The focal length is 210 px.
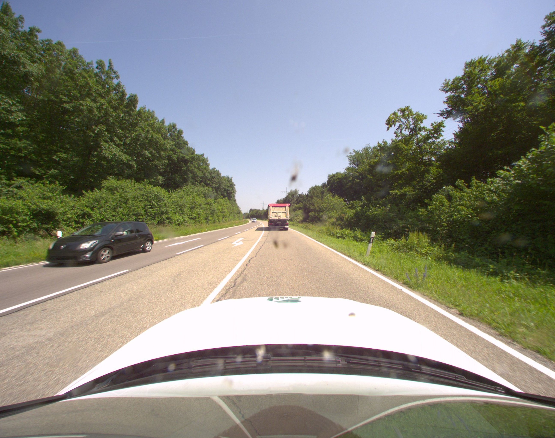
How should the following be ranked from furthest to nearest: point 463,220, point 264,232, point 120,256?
point 264,232
point 463,220
point 120,256

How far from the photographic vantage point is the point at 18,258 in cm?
753

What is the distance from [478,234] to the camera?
8.38 meters

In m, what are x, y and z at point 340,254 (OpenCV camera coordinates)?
(2.49, 1.53, 8.73)

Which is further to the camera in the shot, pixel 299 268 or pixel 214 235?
pixel 214 235

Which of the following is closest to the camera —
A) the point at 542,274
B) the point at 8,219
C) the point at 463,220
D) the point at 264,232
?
the point at 542,274

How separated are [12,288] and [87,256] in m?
3.93

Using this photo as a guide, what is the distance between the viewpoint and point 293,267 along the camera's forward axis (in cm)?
667

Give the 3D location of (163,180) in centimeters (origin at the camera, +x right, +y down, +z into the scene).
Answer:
(-2222, -692, 3917)

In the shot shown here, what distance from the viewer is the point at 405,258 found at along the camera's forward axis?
732 cm

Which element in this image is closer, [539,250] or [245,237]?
[539,250]

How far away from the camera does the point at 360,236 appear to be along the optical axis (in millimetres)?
15171

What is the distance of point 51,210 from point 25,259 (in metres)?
6.00

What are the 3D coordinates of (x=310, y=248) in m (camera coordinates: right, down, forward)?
(1.49, 1.54, 10.61)

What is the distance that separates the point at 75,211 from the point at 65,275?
11790 millimetres

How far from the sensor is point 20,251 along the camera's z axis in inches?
322

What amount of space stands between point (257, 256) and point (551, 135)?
1007cm

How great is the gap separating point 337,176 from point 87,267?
58079 millimetres

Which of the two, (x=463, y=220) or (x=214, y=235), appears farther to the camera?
(x=214, y=235)

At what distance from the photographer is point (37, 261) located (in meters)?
7.74

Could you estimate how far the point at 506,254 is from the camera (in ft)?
22.1

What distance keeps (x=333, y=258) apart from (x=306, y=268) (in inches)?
74.4

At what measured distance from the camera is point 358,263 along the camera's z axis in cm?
698
